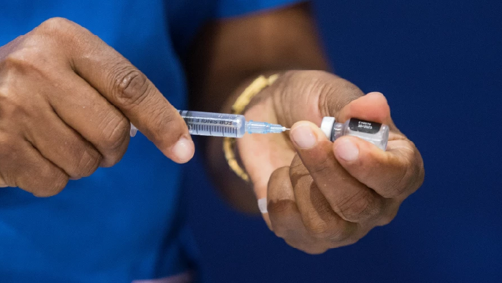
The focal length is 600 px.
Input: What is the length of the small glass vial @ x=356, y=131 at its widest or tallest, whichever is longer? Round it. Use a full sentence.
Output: The length of the small glass vial @ x=356, y=131 is about 3 cm.
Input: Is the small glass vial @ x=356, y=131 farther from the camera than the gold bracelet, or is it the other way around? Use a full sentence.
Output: Between the small glass vial @ x=356, y=131 and the gold bracelet, the greater distance from the camera belongs to the gold bracelet.
